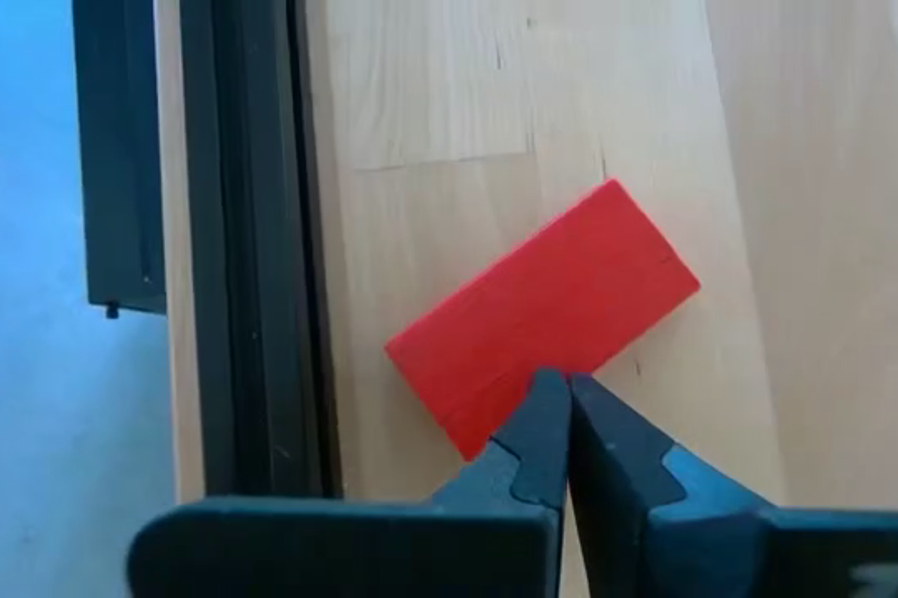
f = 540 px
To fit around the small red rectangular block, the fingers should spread 1.0 inches.
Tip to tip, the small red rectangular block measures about 2.1 inches.
